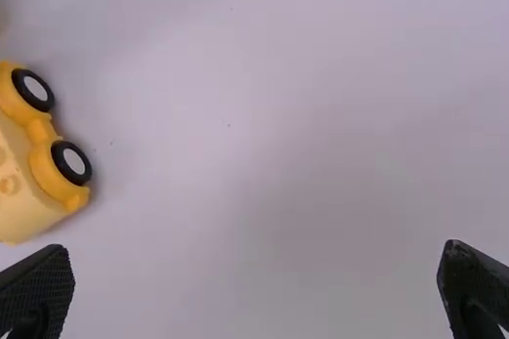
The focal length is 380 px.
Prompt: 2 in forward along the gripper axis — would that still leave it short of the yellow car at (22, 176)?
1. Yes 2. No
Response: 1

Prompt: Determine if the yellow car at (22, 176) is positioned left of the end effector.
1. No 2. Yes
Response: 2

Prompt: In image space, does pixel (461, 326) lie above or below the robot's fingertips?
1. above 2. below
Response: 2

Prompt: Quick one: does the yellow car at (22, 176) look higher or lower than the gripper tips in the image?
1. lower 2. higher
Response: 2

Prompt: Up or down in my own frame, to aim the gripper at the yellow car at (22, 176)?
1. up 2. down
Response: 2

